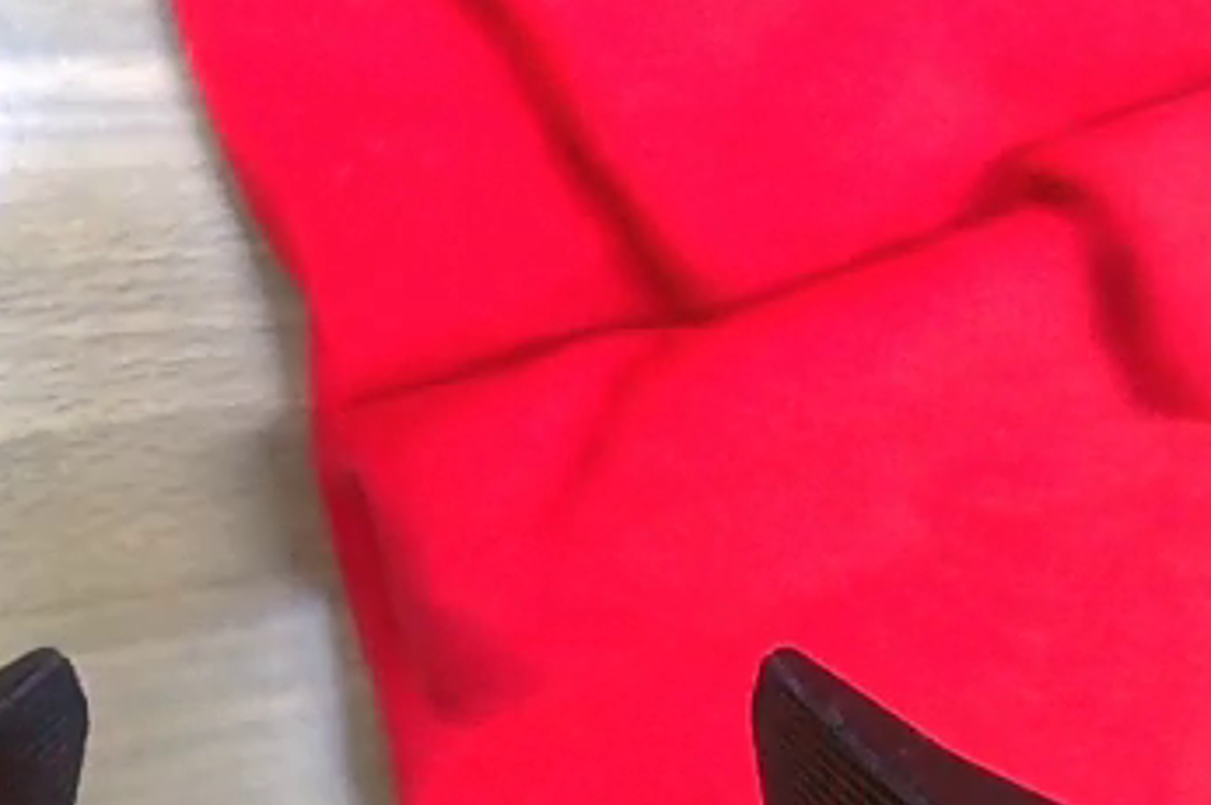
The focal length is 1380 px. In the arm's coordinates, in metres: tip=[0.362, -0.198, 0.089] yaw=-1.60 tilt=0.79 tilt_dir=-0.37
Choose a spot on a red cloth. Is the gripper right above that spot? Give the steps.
Red cloth: at (915, 183)
Where the gripper would land: (285, 574)
Offset right in the picture: about 0.106 m
Offset up in the picture: about 0.062 m
Picture right, in the arm's axes = (cos(yaw), sin(yaw)) = (cos(-1.60), sin(-1.60)) = (-0.029, -1.000)
Picture up, in the arm's axes = (-sin(yaw), cos(yaw)) = (1.000, -0.029)
Move = offset right * picture right + offset up * picture up = 0.106 * (-0.029, -1.000) + 0.062 * (1.000, -0.029) = (0.059, -0.108) m
Target = tip + move = (0.362, -0.198) + (0.059, -0.108) = (0.421, -0.306) m
Distance to move = sqrt(0.059^2 + (-0.108)^2) = 0.123 m
Lined up (within 0.02 m)? 0.123 >= 0.02, so no
